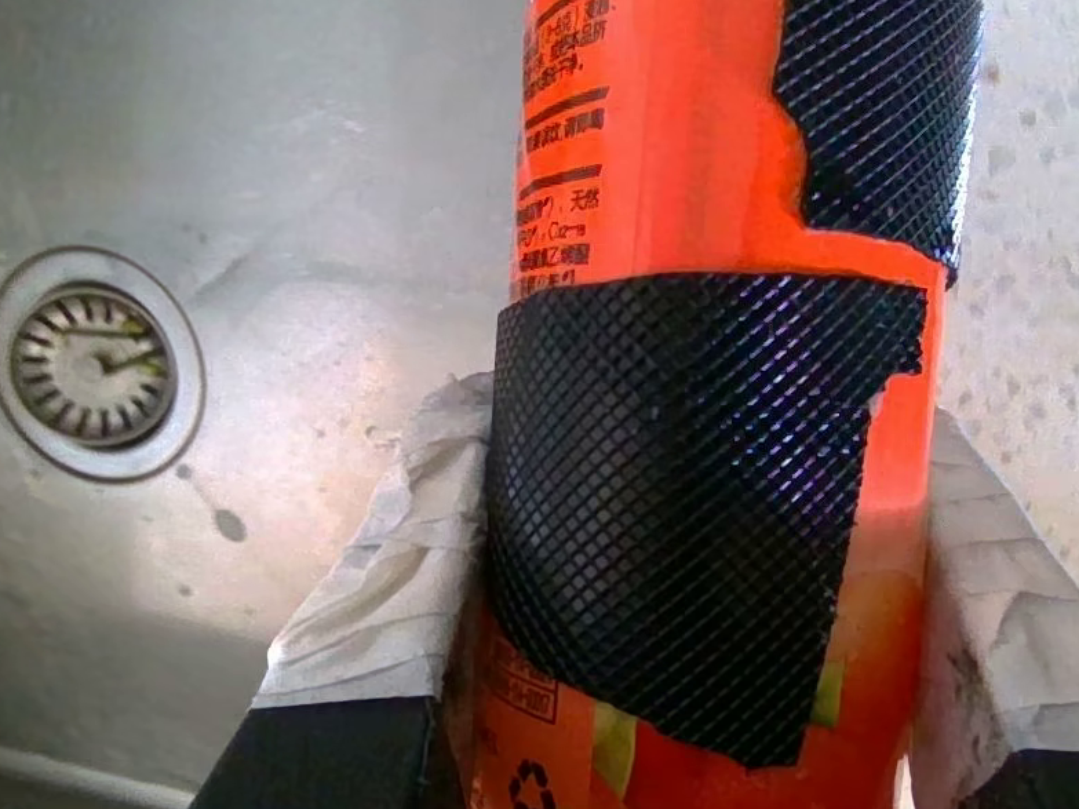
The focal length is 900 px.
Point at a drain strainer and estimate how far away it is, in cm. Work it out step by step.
Pixel: (97, 371)
Opposite edges: (96, 250), (96, 477)
Size in pixels = 477 - 250 = 227 px
Real size ~ 11.2 cm
Depth = focal length * real size / size in pixels = 900 * 11.2 / 227 = 44.4 cm
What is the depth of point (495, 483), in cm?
11.3
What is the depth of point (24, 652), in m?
0.478
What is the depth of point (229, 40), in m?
0.396
